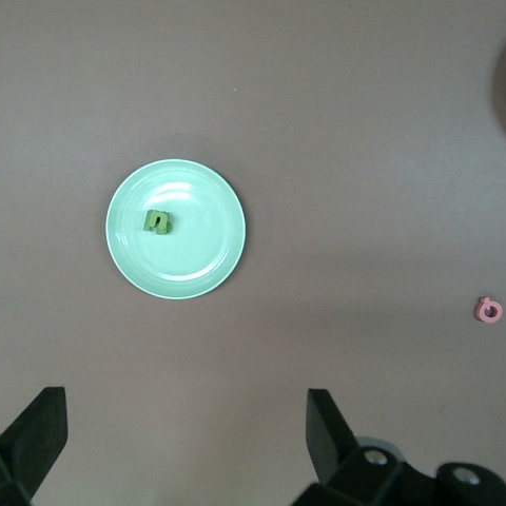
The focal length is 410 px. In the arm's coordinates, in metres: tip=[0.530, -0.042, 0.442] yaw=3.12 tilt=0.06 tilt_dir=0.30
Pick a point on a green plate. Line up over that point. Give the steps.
Green plate: at (209, 263)
Going straight down, the gripper lands at: (221, 268)
Error right in the picture ≈ -0.019 m
Error up in the picture ≈ 0.007 m
Picture right, in the arm's axes = (cos(yaw), sin(yaw)) = (cos(3.12), sin(3.12)) = (-1.000, 0.022)
Picture up, in the arm's axes = (-sin(yaw), cos(yaw)) = (-0.022, -1.000)
Move = error right * picture right + error up * picture up = -0.019 * (-1.000, 0.022) + 0.007 * (-0.022, -1.000) = (0.019, -0.007) m
New position = tip + move = (0.530, -0.042) + (0.019, -0.007) = (0.549, -0.049) m
Distance to move = sqrt(0.019^2 + (-0.007)^2) = 0.02025 m
Lined up before the move (within 0.02 m)? 0.02025 >= 0.02, so no
